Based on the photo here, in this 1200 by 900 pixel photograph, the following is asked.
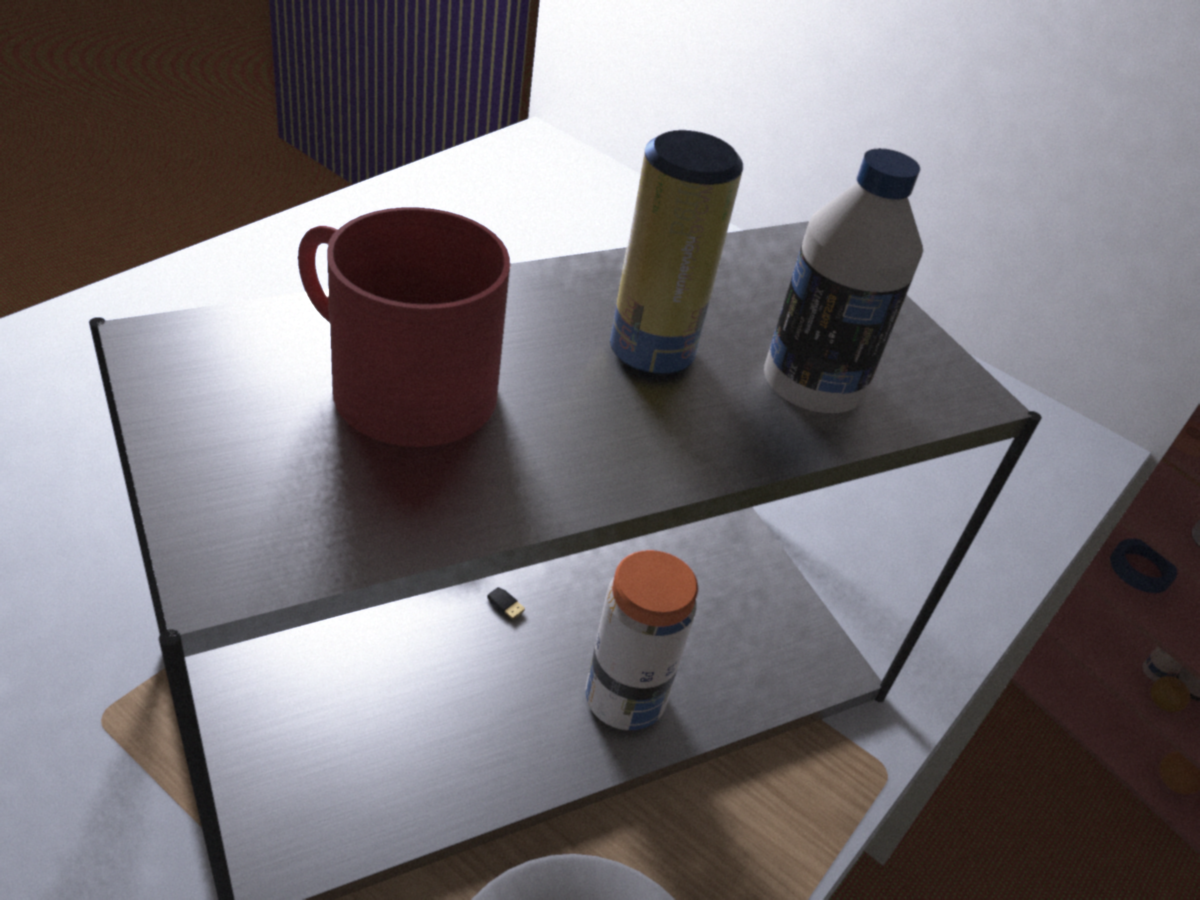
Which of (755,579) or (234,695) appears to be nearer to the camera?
(234,695)

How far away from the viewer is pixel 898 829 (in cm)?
171.5

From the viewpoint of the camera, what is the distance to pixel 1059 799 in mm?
1924

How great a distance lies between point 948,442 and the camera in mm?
636

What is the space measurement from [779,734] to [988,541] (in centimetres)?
32.7

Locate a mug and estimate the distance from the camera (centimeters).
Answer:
(404,346), 51.9 centimeters

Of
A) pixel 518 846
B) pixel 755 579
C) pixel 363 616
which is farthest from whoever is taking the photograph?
pixel 755 579

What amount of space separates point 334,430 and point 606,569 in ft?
1.262

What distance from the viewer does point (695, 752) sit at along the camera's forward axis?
2.580 feet

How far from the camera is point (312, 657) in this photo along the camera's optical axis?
2.624ft

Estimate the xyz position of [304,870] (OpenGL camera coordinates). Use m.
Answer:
(-0.188, -0.268, -0.684)

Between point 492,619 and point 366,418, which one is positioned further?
point 492,619

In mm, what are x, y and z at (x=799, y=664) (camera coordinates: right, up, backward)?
(160, -172, -858)

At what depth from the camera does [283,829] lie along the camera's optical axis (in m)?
0.701

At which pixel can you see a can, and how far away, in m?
(674, 249), 0.574 m

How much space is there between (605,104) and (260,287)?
0.547 meters

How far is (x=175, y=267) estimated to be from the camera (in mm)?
1151

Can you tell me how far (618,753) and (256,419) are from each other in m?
0.373

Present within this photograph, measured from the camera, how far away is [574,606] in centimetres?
87.0
